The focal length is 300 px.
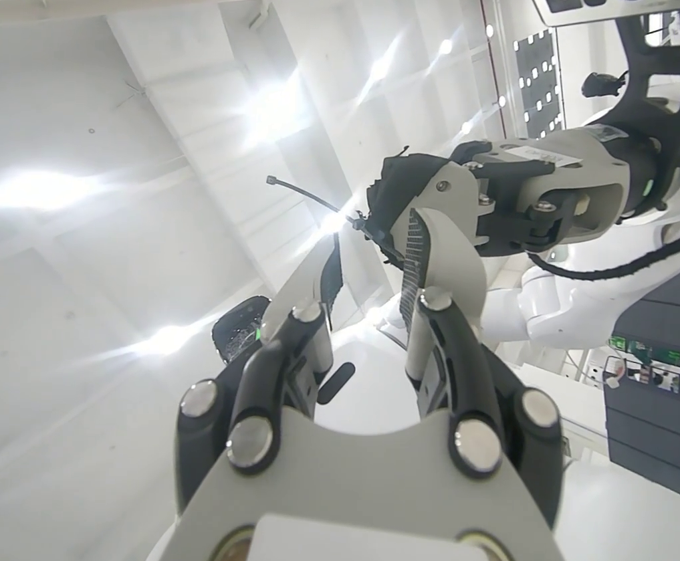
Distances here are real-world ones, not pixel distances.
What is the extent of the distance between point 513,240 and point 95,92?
18.098 ft

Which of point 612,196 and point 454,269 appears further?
point 612,196

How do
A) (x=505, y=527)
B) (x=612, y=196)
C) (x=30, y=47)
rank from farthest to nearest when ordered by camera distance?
(x=30, y=47), (x=612, y=196), (x=505, y=527)

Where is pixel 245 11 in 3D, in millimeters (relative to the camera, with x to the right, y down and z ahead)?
(-1527, -4309, 4262)

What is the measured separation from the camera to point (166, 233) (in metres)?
4.566

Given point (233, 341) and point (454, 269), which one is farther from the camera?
point (233, 341)

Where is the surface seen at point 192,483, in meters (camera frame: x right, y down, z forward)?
(-0.027, 0.037, 0.066)

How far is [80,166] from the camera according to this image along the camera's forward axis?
158.36 inches

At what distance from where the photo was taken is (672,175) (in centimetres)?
13.2

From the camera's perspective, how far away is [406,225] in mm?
129

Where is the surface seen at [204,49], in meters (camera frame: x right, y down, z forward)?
(-1.997, -3.434, 4.083)

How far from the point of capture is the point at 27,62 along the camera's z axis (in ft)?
11.514

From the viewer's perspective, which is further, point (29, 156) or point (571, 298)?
point (29, 156)

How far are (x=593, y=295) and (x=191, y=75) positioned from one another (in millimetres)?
5417

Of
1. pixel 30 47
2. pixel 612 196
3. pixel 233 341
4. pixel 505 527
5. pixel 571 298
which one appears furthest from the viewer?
pixel 30 47

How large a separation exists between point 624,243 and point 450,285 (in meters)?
0.238

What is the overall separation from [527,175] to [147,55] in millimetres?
5481

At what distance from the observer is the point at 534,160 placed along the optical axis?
0.395 feet

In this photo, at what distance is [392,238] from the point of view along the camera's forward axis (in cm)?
13.4

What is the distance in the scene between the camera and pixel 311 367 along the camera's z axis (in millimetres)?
89

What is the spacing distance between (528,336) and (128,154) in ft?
17.208

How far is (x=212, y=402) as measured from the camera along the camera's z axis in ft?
0.248

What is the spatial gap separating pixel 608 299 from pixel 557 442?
401 mm
